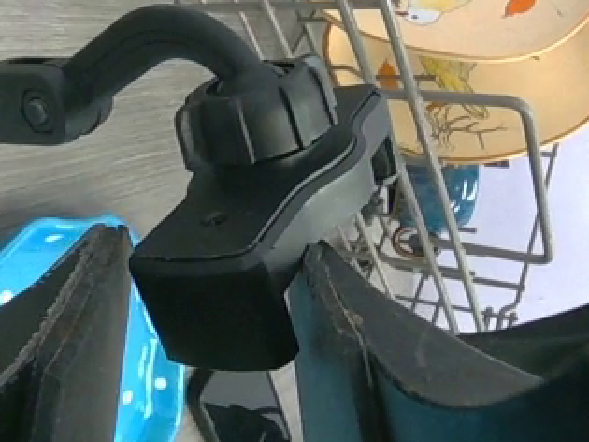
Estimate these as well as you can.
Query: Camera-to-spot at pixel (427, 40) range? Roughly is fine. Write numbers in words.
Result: Four hundred forty millimetres
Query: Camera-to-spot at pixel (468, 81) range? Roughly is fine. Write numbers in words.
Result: Five hundred thirty-five millimetres
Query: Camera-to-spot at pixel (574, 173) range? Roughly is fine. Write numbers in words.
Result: Eight hundred thirty-seven millimetres
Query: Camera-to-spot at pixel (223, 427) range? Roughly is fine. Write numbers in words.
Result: Five hundred seventeen millimetres
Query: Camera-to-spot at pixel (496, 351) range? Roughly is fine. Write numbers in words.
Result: Three hundred thirty-one millimetres
